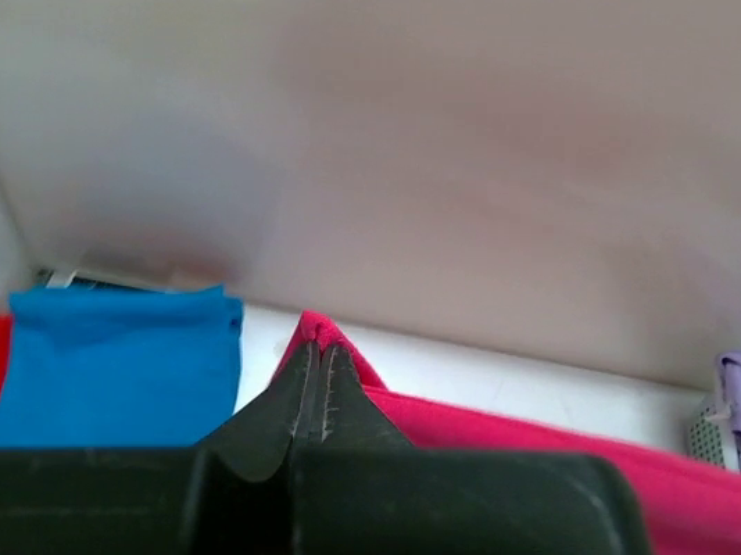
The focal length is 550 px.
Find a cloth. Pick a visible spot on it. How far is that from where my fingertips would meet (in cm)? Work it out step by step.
Where the fingertips would meet: at (323, 358), depth ≈ 14.9 cm
Cloth: at (111, 366), depth ≈ 54.1 cm
Ahead = object depth − fingertip depth = 54.1 − 14.9 = 39.2 cm
Right of the fingertips ≈ -22.6 cm
Down from the fingertips ≈ 5.3 cm
Straight-line distance = √(ahead² + right² + down²) = √(39.2² + (-22.6)² + 5.3²) = 45.6 cm
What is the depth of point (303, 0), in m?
0.38
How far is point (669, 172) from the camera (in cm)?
47.4
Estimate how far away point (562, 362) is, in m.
0.76
